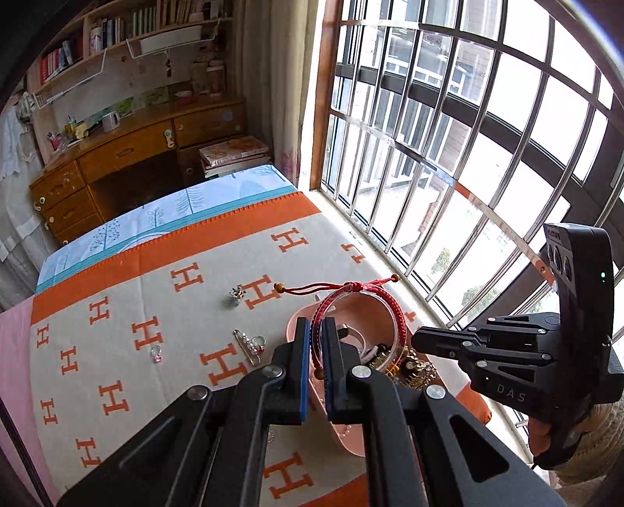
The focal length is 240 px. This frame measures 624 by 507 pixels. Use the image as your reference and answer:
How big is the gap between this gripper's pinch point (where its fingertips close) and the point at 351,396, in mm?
65

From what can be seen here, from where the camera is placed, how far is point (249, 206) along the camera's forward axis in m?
0.438

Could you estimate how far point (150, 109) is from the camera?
887 millimetres

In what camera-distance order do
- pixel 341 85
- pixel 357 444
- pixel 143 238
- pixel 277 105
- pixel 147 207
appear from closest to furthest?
1. pixel 357 444
2. pixel 143 238
3. pixel 147 207
4. pixel 277 105
5. pixel 341 85

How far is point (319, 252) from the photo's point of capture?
0.377 metres

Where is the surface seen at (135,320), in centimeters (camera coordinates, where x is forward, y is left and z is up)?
(27.1, 25.1, -8.0)

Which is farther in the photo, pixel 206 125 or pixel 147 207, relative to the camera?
pixel 206 125

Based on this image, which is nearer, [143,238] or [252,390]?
[252,390]

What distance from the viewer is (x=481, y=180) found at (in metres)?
0.437

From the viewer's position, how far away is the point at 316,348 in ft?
0.400

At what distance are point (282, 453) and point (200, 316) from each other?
0.200 meters

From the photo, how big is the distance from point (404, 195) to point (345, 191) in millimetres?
334

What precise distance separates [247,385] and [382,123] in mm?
813

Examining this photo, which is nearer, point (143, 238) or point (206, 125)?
point (143, 238)

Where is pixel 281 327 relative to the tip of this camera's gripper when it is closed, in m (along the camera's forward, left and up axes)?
(0.163, 0.036, -0.044)

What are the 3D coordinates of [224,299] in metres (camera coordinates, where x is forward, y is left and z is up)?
(0.311, 0.117, -0.047)

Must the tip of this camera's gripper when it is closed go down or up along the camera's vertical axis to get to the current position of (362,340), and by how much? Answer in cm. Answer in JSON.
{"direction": "down", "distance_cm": 5.6}

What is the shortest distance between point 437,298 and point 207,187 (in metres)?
0.739

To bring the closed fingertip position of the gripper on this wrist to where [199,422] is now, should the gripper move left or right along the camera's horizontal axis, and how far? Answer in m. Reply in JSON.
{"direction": "left", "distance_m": 0.030}

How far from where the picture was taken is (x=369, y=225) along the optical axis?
2.924ft

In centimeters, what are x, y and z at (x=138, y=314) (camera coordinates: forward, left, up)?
(27.7, 25.0, -7.2)

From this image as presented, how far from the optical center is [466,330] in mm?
156

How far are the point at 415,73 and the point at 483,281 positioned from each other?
0.603 metres

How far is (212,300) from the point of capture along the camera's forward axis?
0.308 m

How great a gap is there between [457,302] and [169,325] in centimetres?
73.7

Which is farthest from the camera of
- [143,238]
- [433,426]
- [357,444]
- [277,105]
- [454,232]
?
[277,105]

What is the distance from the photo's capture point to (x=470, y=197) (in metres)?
0.472
